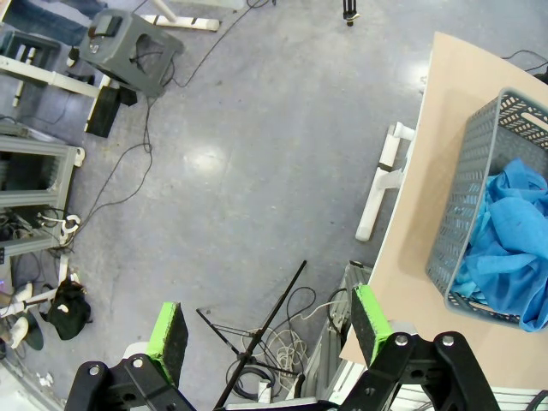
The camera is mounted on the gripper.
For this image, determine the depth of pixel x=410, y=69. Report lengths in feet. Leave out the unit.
4.0
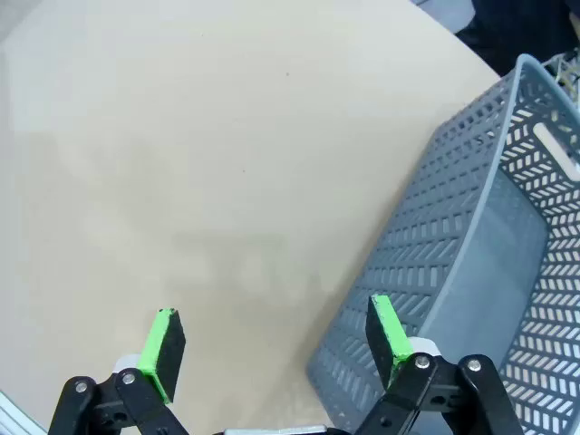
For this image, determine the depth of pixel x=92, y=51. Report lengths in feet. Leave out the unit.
0.8
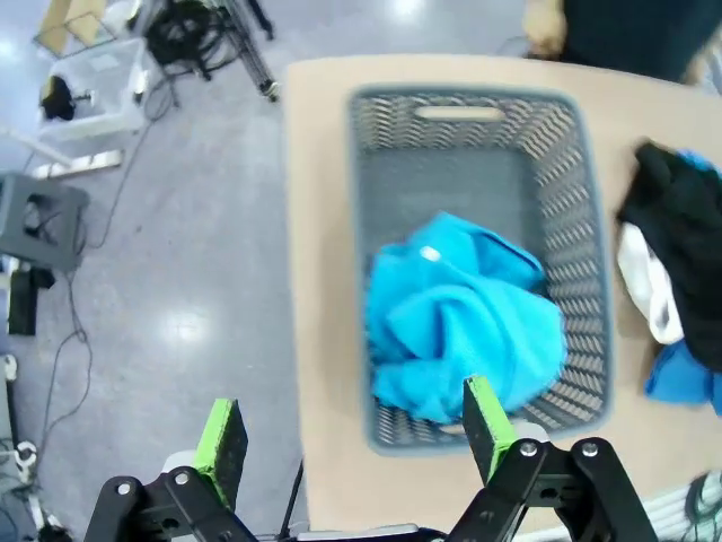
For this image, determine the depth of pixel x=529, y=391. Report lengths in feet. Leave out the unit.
0.9
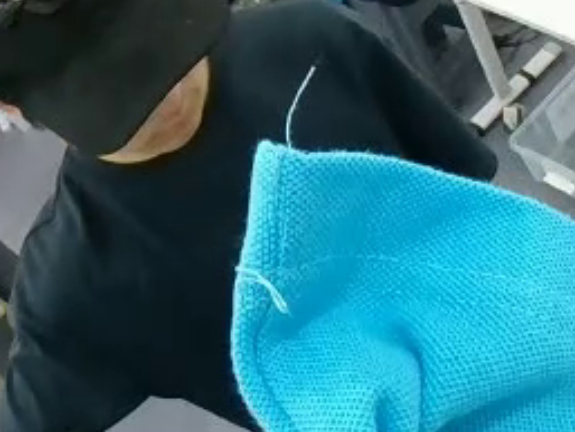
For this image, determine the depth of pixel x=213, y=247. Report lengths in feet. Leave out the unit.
2.2
